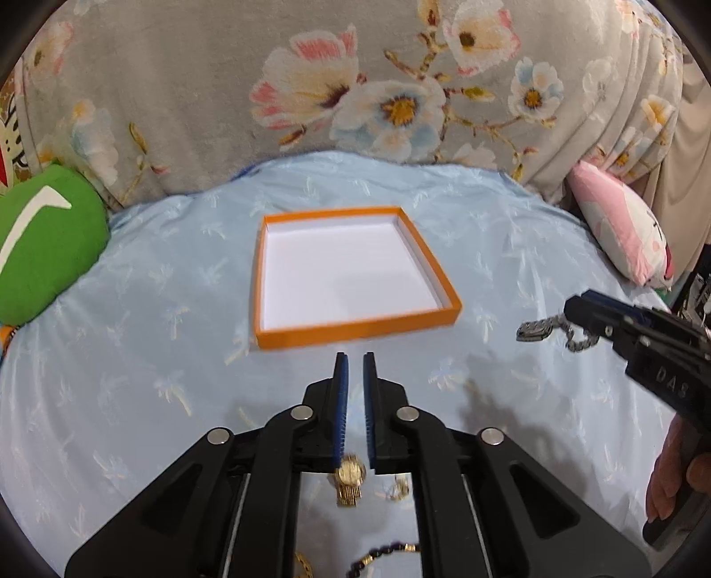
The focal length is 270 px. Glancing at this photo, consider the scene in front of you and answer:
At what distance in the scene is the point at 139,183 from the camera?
37.5 cm

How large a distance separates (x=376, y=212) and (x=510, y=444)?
0.378 metres

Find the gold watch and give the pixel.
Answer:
(349, 478)

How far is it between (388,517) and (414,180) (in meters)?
0.497

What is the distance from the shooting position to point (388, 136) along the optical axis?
1.485ft

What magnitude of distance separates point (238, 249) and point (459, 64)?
0.485 meters

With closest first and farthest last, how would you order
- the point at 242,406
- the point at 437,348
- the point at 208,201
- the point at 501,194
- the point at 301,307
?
the point at 242,406 < the point at 437,348 < the point at 301,307 < the point at 208,201 < the point at 501,194

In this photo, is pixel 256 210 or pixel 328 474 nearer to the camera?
pixel 328 474

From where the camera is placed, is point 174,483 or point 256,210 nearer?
point 174,483

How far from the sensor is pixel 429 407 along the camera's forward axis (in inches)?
8.49

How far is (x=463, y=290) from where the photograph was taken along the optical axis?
1.079 feet

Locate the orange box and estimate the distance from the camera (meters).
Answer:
(355, 331), 0.253 meters

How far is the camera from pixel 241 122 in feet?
1.217

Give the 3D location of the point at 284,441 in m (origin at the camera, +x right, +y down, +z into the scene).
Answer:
(-0.019, 0.040, 0.062)

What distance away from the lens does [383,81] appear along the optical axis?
0.360 metres

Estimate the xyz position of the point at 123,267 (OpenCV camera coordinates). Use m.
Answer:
(-0.351, -0.032, 0.302)

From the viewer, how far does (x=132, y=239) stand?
32.9cm

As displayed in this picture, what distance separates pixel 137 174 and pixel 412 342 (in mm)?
549

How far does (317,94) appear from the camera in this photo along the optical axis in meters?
0.362

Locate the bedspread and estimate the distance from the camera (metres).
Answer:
(133, 356), 0.216 metres
